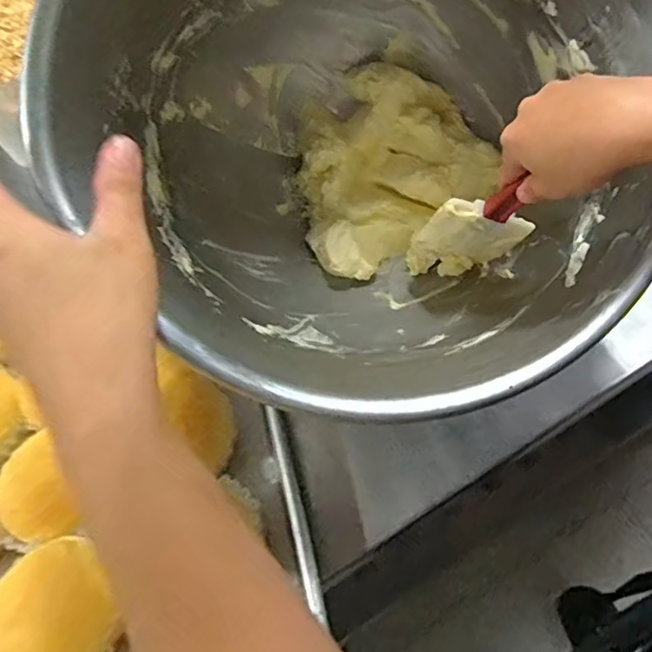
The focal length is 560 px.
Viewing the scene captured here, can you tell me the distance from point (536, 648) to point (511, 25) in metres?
1.10

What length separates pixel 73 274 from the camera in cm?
24.1

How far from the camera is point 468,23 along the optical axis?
46.9 cm

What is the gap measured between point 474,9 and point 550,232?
21.7cm

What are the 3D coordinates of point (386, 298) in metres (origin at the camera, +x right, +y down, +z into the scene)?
(0.060, -0.029, 0.534)

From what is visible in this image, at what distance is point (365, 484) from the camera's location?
0.47 meters

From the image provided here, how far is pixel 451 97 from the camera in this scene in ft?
1.75

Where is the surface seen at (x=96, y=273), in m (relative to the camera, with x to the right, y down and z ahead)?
(-0.090, -0.024, 0.243)

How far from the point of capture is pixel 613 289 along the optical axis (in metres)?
0.29

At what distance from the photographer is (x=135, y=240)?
0.26m

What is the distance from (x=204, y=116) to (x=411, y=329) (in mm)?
262

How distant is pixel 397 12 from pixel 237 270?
0.931ft

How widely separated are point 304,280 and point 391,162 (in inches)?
5.84

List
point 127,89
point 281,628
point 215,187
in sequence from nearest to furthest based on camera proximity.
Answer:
point 281,628 < point 127,89 < point 215,187

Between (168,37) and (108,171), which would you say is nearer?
(108,171)

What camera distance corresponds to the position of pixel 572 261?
0.38 metres

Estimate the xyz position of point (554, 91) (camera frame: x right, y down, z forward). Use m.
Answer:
(0.133, -0.137, 0.293)

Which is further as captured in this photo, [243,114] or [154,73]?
[243,114]

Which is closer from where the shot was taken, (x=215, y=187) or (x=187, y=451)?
(x=187, y=451)

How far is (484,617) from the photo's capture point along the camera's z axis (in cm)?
112.1

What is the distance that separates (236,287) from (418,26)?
300 millimetres

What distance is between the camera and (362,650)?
41.73 inches

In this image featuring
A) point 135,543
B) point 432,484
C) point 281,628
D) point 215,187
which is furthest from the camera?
point 215,187
